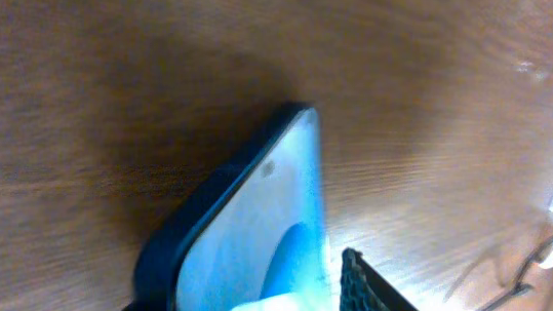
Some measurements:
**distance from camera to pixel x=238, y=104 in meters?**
0.100

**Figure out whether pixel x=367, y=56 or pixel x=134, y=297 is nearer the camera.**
pixel x=134, y=297

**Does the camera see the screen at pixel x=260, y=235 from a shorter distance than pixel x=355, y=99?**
Yes

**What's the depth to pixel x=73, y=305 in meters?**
0.090

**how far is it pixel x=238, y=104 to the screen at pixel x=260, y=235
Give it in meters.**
0.039

